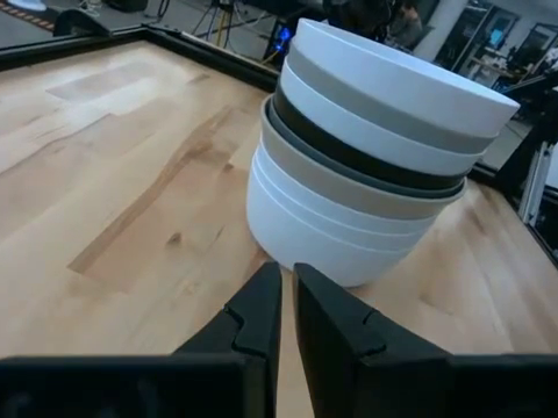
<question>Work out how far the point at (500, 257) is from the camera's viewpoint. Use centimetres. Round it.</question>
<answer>36 centimetres</answer>
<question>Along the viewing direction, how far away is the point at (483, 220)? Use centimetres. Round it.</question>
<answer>41 centimetres</answer>
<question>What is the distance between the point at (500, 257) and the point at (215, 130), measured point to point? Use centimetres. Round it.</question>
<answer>29 centimetres</answer>
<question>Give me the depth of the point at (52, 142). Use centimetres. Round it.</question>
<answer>27 centimetres</answer>
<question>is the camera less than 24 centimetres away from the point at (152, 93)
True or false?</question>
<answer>false</answer>
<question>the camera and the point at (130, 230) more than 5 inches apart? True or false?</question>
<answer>true</answer>
